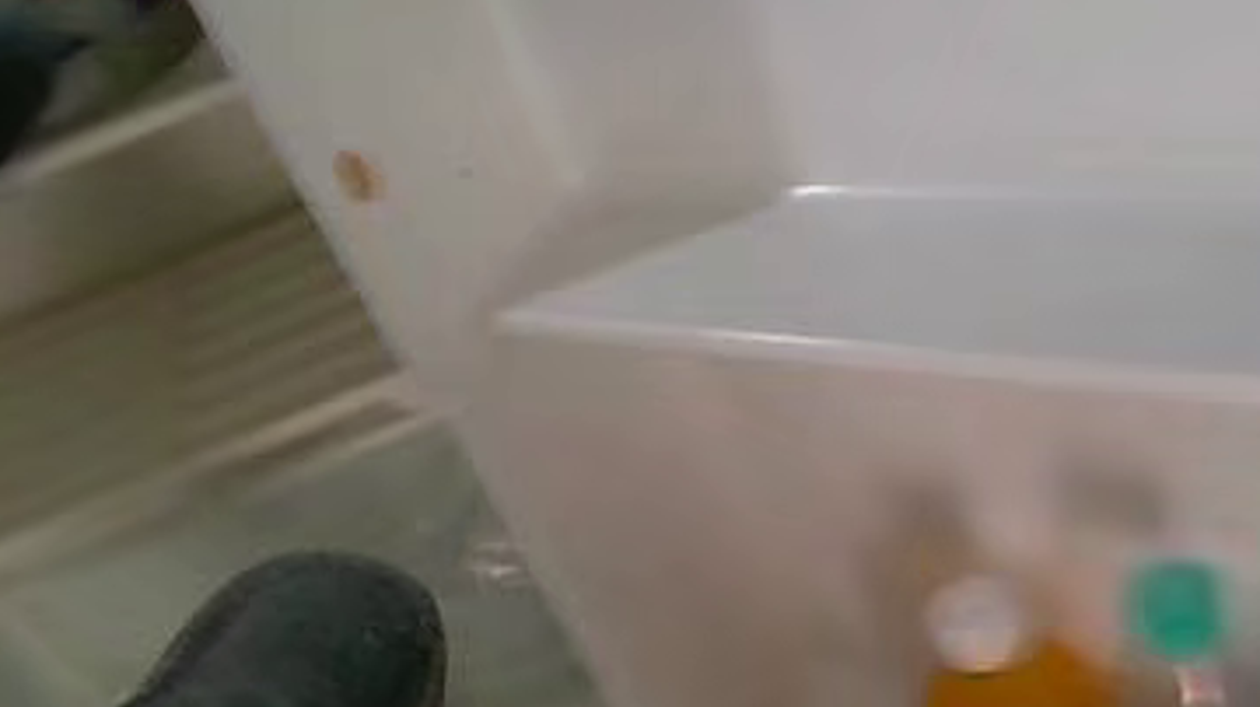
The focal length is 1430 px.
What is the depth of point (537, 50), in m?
0.402
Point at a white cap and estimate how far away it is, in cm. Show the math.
Pixel: (974, 621)
Endpoints: (964, 580), (994, 670)
Span in the image = √((994 - 964)² + (670 - 580)²) = 95 px
Real span ≈ 3.2 cm
Distance = focal length · real span / span in the image = 1430 · 3.2 / 95 = 48.2 cm
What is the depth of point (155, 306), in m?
0.881
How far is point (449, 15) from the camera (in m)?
0.397
